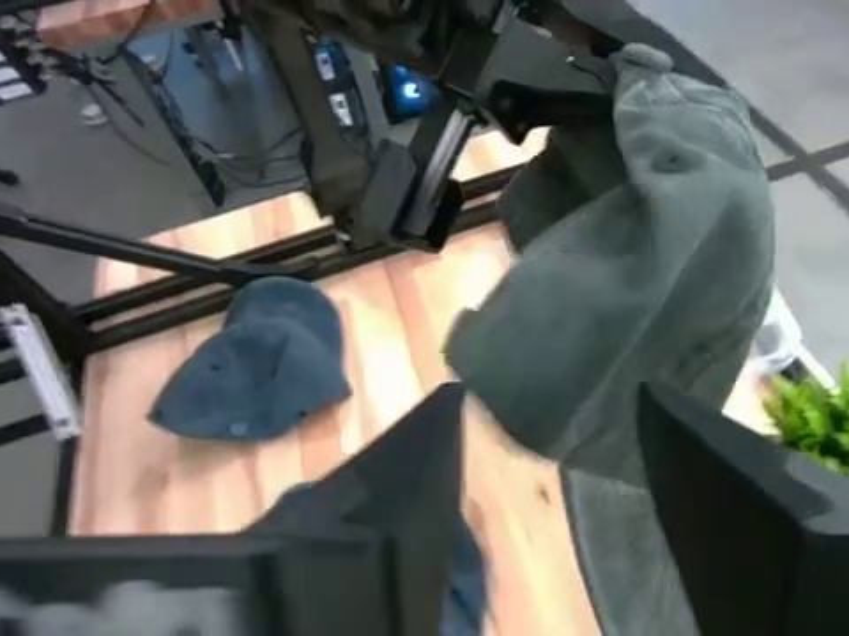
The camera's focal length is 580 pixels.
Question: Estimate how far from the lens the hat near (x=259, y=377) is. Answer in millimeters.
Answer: It's 600 mm away.

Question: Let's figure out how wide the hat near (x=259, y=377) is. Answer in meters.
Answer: Just about 0.131 m.

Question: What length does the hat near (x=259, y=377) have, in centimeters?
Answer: It's about 19.2 cm long.

